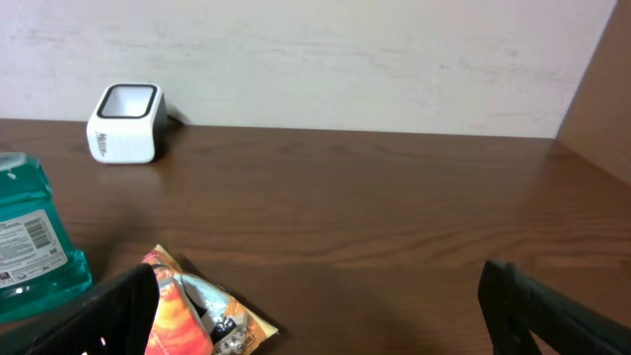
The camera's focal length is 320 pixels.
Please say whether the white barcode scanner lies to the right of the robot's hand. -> No.
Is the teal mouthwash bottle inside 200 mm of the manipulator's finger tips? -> No.
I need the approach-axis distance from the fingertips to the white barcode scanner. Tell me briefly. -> Around 355 mm forward.
